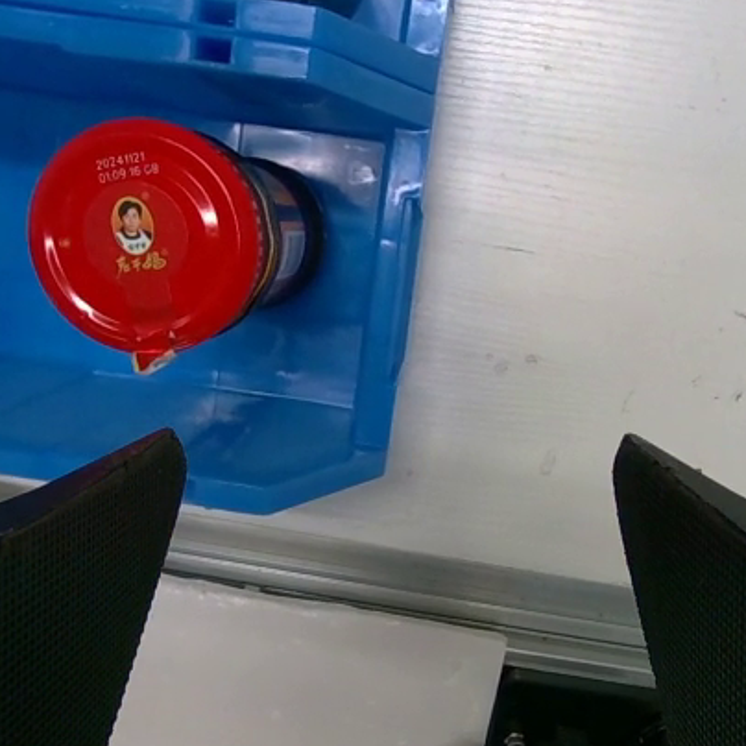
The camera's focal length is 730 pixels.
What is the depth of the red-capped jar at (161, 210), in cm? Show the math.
Actual size ≈ 6.3 cm
Opposite edges: (113, 121), (226, 327)
Size in the image = √((226 − 113)² + (327 − 121)²) = 235 px
Distance from the camera = focal length × actual size / size in the image = 730 × 6.3 / 235 = 19.6 cm
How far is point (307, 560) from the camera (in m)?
0.368
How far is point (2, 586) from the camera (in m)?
0.089
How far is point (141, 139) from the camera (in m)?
0.196
